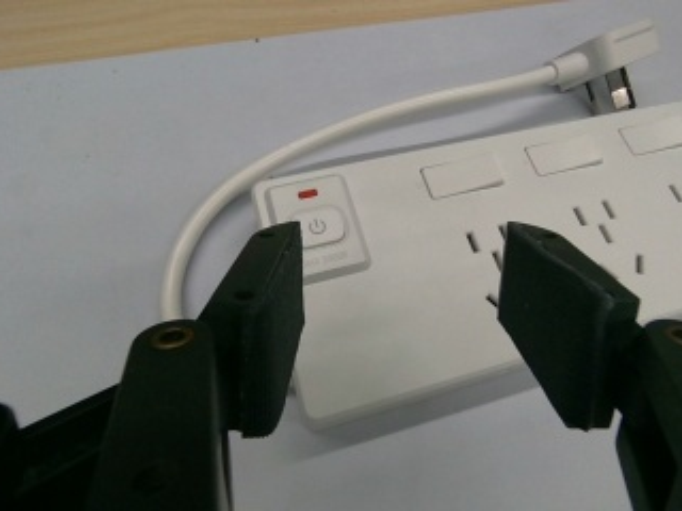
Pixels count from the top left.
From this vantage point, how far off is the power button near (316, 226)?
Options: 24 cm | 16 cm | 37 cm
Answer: 16 cm
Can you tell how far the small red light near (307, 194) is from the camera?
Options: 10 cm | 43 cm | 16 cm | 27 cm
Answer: 16 cm
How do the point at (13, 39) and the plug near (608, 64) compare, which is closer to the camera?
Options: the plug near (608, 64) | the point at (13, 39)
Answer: the plug near (608, 64)
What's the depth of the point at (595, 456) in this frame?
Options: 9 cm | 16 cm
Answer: 16 cm
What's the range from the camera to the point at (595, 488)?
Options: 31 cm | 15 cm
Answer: 15 cm
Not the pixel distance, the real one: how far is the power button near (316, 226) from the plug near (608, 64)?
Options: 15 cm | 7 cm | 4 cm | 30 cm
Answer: 15 cm
